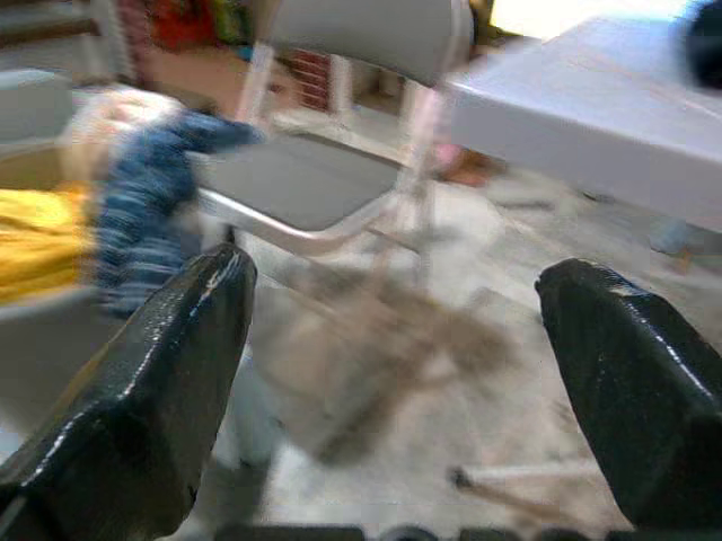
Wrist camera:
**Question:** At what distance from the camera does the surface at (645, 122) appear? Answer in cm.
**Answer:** 29.1 cm

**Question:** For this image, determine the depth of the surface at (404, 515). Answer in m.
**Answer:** 0.809 m

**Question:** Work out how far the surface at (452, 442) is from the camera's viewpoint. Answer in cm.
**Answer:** 91.8 cm

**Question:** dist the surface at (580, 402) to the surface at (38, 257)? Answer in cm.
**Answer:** 42.9 cm

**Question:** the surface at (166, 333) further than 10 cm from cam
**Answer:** nope

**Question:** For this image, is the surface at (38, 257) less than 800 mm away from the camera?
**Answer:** yep

